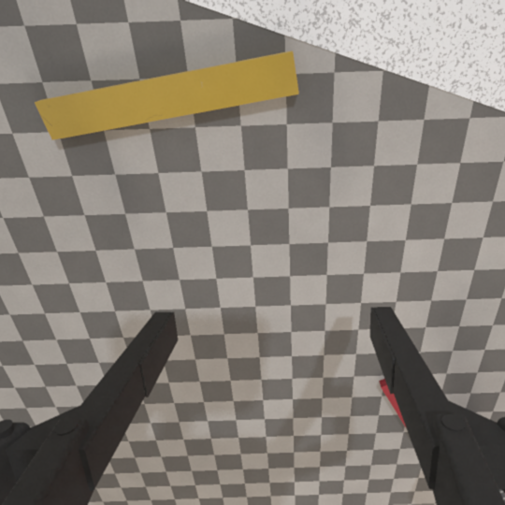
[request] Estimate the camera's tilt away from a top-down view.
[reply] 31 deg
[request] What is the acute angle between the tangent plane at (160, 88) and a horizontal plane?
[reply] 0 deg
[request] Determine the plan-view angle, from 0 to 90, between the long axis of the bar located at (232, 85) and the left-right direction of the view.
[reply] 12 deg
